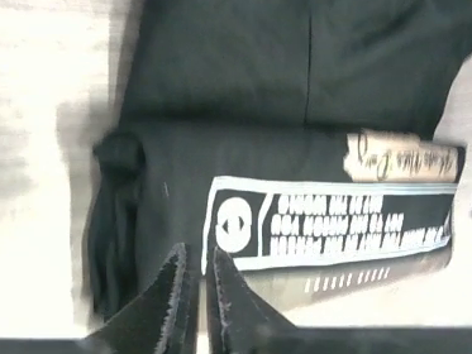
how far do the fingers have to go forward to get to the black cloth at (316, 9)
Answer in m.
0.138 m or so.
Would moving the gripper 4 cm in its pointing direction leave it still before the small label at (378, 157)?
Yes
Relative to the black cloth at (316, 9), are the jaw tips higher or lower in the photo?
The jaw tips are lower in the photo.
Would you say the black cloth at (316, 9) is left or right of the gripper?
The answer is right.
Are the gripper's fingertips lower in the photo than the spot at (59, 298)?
No.
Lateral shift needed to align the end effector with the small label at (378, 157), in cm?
Close to 8.9 cm right.
